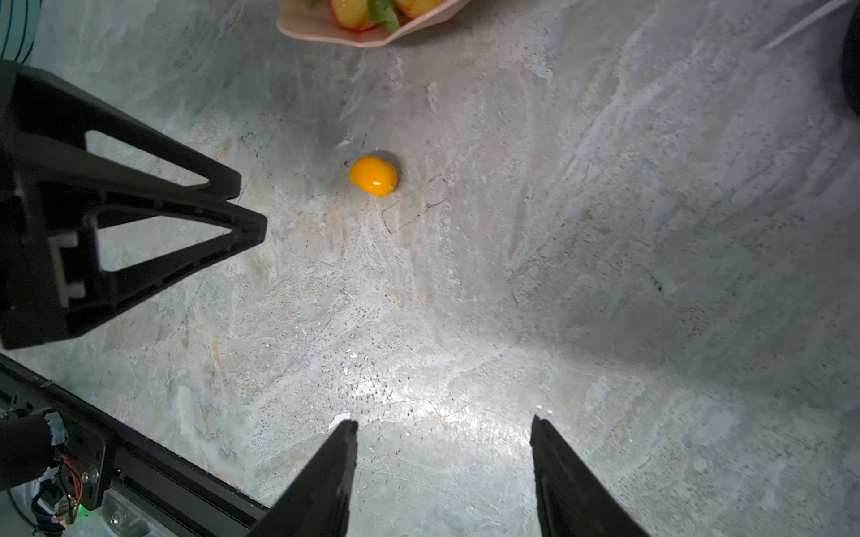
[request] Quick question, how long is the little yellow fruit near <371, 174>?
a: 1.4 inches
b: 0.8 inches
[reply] a
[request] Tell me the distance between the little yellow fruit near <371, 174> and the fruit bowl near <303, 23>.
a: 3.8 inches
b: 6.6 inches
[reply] a
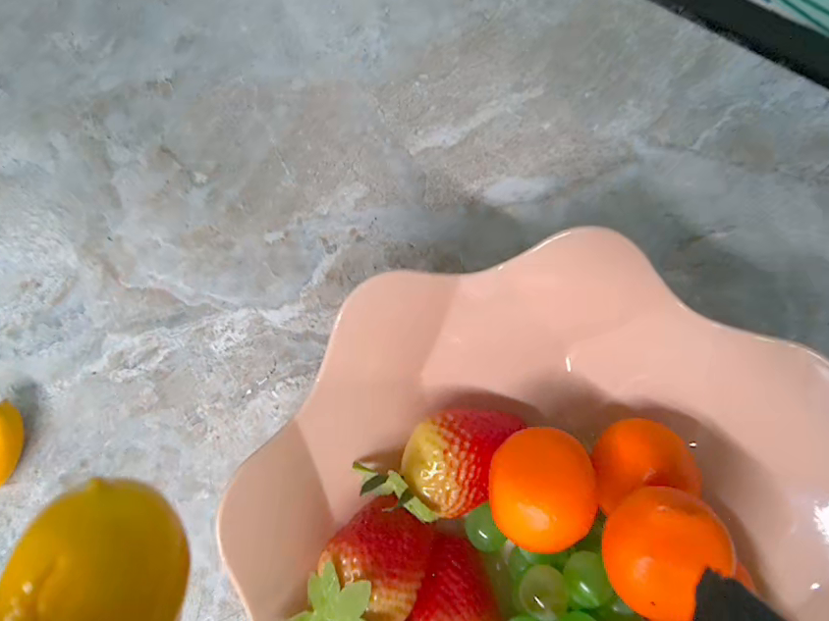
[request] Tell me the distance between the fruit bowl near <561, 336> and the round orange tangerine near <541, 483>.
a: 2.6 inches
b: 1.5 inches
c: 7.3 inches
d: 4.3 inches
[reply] a
